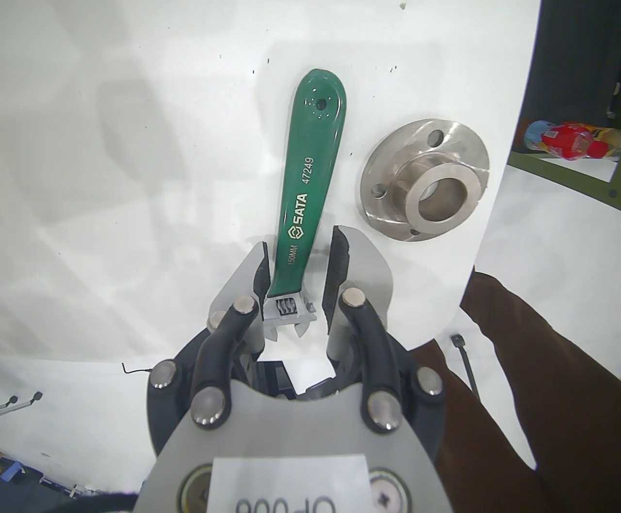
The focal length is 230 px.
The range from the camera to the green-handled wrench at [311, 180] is 0.106 metres.
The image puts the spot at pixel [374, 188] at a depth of 0.108 metres.
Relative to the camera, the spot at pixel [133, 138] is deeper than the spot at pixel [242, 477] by 0.062 metres.
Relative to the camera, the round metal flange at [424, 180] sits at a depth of 0.092 metres.
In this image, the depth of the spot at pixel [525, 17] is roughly 0.074 metres.
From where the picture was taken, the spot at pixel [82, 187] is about 0.121 metres away.
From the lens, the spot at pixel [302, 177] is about 0.106 metres away.
